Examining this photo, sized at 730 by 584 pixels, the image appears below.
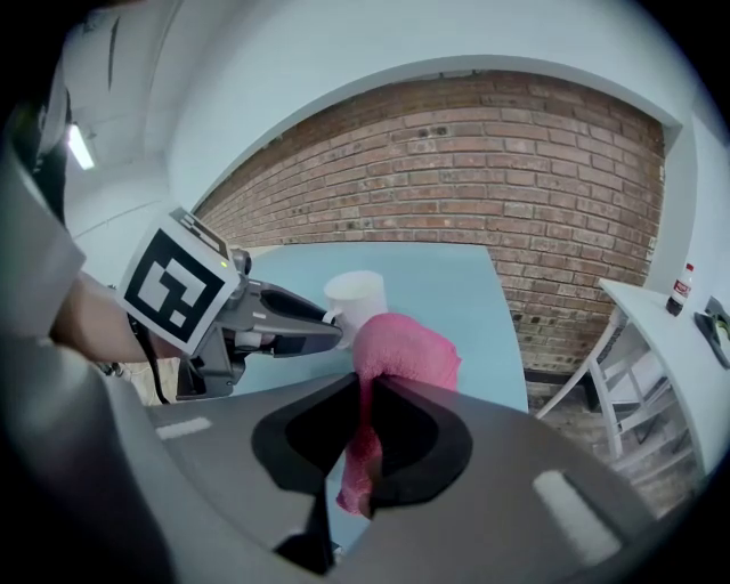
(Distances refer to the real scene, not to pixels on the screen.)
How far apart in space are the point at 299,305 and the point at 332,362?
0.089 meters

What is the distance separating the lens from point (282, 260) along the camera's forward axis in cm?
74.8

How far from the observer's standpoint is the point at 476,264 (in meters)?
0.447

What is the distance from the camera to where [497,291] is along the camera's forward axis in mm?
316

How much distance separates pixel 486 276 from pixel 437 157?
47.7cm

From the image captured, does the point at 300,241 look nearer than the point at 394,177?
No

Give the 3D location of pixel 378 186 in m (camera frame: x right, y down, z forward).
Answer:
(0.039, -0.449, 0.671)

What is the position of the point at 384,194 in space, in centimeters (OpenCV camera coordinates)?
(6.8, -41.3, 67.7)

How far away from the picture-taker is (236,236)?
1.452 m

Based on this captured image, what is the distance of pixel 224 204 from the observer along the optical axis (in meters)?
1.322

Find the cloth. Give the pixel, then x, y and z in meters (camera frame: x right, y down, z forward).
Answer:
[405, 354], at (0.023, 0.040, 0.105)

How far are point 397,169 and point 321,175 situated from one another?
39.9cm

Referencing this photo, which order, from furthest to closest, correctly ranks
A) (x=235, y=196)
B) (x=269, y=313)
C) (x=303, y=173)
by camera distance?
(x=235, y=196) → (x=303, y=173) → (x=269, y=313)

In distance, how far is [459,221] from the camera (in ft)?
1.961

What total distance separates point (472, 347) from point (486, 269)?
0.970 ft

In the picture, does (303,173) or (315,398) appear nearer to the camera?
(315,398)

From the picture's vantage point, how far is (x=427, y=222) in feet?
2.159

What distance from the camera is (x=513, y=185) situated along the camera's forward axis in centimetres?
43.8

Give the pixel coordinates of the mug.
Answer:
[356,298]
